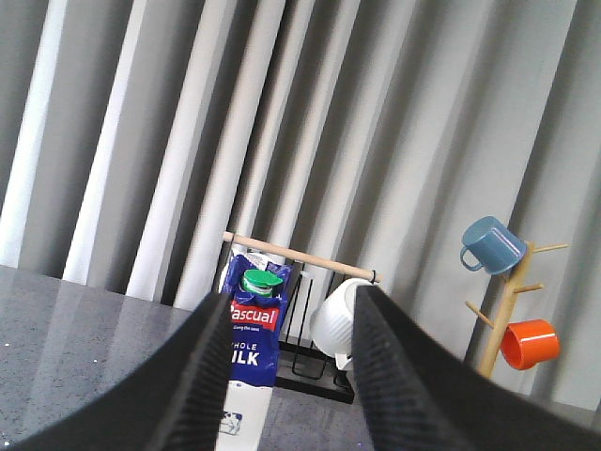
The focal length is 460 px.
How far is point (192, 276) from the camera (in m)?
0.815
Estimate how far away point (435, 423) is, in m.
0.067
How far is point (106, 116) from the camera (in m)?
0.758
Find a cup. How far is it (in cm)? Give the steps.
Pixel: (498, 249)
Edges: (466, 230), (511, 268)
Size in the image = √((511 − 466)² + (268 − 230)²) = 59 px
Real size ≈ 9.4 cm
Distance from the camera = focal length × real size ÷ size in the image = 460 × 9.4 ÷ 59 = 73.3 cm
